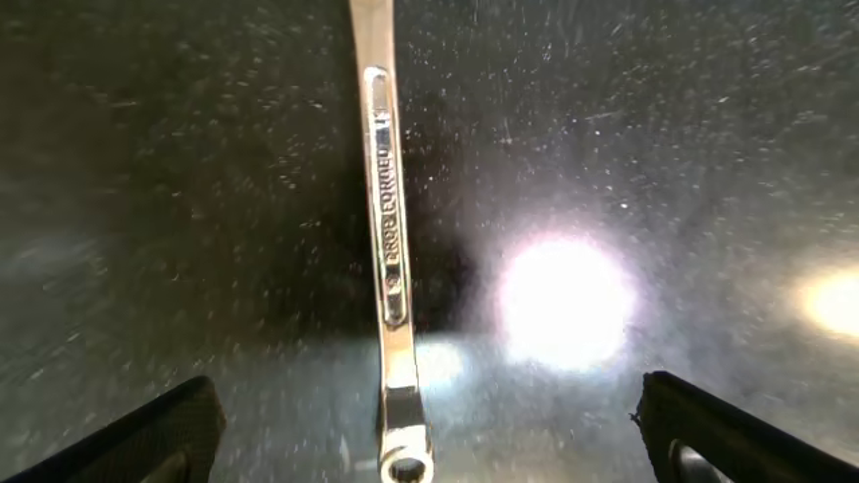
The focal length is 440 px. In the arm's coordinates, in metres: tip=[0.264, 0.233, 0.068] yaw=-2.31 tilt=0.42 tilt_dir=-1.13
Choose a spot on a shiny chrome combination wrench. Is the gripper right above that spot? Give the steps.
Shiny chrome combination wrench: pixel (397, 463)
Spot straight below the gripper: (402, 327)
Gap right in the picture ≈ -0.002 m
Gap up in the picture ≈ -0.050 m
Picture right, in the arm's axes = (cos(yaw), sin(yaw)) = (cos(-2.31), sin(-2.31)) = (-0.674, -0.739)
Picture up, in the arm's axes = (-sin(yaw), cos(yaw)) = (0.739, -0.674)
Move = gap right × picture right + gap up × picture up = -0.002 × (-0.674, -0.739) + (-0.050) × (0.739, -0.674) = (-0.036, 0.035) m
Goal = tip + move = (0.264, 0.233) + (-0.036, 0.035) = (0.228, 0.268) m
Length of the move = √((-0.036)² + 0.035²) = 0.050 m
Lined up (within 0.02 m)? 0.050 ≥ 0.02, so no
